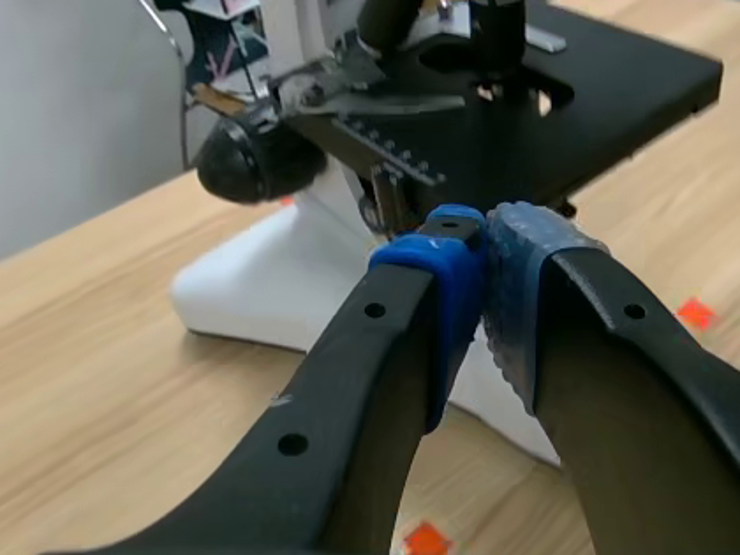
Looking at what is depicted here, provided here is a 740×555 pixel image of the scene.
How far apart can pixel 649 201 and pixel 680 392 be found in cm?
45.9

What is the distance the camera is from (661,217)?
479 millimetres

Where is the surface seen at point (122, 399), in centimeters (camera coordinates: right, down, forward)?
(-14.7, 7.2, 43.1)

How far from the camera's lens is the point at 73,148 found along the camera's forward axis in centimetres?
140.2

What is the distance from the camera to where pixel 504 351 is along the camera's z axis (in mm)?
125

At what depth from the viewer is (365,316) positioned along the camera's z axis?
0.093 meters

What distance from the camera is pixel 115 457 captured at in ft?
1.316

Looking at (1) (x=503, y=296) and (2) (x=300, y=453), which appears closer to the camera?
(2) (x=300, y=453)

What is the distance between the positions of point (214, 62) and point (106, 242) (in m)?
0.886

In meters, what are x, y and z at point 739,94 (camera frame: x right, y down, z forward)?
(0.329, -0.163, 0.585)

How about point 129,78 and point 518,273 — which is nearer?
point 518,273

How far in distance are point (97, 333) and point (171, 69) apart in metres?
1.167

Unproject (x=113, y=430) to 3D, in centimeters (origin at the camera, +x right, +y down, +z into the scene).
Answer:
(-14.7, 8.8, 41.5)

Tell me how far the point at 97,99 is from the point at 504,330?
1.449 m

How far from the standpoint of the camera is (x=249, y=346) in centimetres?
44.8

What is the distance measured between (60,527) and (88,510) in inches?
0.58

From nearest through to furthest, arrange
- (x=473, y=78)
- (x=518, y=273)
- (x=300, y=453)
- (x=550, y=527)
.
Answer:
(x=300, y=453)
(x=518, y=273)
(x=473, y=78)
(x=550, y=527)

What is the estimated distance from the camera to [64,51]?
4.354ft

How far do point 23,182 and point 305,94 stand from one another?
1251 millimetres

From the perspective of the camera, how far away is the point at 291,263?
16.29 inches

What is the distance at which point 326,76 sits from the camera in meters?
0.285

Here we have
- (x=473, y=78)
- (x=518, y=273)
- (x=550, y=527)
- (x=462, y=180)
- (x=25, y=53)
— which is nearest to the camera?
(x=518, y=273)

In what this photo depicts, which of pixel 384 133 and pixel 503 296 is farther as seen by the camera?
pixel 384 133
